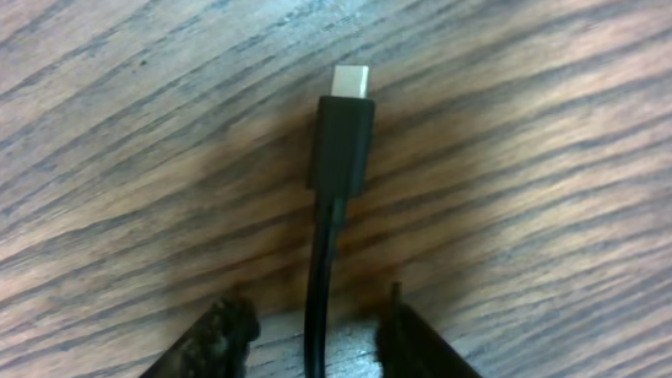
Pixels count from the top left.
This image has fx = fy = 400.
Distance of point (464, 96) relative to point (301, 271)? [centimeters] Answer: Close to 5.5 cm.
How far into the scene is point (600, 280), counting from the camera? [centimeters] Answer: Point (600, 280) sits about 10.0 cm away.
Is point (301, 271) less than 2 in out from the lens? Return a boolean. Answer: false
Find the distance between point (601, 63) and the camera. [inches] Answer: Its depth is about 3.5 in.
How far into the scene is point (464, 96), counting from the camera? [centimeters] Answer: Roughly 8.9 cm from the viewpoint.
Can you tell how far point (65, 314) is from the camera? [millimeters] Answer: Depth: 97 mm.
